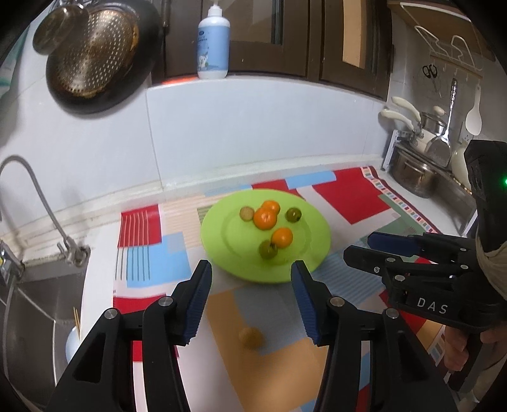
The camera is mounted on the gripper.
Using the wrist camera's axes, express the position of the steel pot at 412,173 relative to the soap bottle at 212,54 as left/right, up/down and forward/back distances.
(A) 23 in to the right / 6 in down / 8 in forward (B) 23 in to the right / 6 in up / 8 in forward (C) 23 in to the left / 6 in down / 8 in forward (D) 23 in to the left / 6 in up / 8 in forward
A
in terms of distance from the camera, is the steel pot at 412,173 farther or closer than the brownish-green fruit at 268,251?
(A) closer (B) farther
B
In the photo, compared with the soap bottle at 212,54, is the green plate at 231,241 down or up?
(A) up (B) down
B
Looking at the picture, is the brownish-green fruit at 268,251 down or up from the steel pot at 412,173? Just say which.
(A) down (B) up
A
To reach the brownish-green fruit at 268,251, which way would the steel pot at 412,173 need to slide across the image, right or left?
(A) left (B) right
A
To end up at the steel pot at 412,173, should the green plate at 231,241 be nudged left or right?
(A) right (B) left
A
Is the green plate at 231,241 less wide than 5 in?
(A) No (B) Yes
A
